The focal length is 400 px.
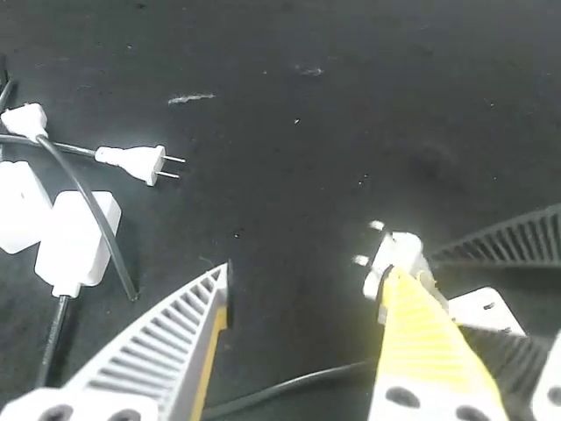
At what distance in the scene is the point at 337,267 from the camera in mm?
216

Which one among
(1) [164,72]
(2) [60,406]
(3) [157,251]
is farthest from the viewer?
(1) [164,72]

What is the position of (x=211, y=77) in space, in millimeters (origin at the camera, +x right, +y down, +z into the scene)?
(-44, -95, 300)

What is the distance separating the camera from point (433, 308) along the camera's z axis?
95 millimetres

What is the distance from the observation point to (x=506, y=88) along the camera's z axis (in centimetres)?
30.0

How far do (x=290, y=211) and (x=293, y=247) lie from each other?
2.4 cm

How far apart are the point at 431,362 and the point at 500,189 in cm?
20.5

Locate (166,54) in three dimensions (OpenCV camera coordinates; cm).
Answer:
(-8.1, -11.7, 31.4)

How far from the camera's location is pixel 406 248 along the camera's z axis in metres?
0.13

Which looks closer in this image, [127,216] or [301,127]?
[127,216]

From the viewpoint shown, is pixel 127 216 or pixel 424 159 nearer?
pixel 127 216

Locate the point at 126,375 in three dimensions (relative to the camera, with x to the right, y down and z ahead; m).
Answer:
(-0.028, 0.033, 0.078)

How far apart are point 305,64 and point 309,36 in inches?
1.44

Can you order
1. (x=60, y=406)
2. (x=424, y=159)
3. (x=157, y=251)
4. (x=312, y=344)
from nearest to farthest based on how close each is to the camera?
(x=60, y=406)
(x=312, y=344)
(x=157, y=251)
(x=424, y=159)

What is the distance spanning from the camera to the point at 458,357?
80 millimetres

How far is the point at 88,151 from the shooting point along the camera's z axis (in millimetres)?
247

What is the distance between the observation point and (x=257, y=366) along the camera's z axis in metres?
0.19

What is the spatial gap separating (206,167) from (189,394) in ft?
0.60

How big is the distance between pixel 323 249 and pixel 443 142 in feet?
0.39

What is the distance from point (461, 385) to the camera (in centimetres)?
7.3

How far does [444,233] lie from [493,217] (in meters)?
0.03

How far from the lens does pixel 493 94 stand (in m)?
0.30

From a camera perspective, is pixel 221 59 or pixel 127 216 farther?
pixel 221 59
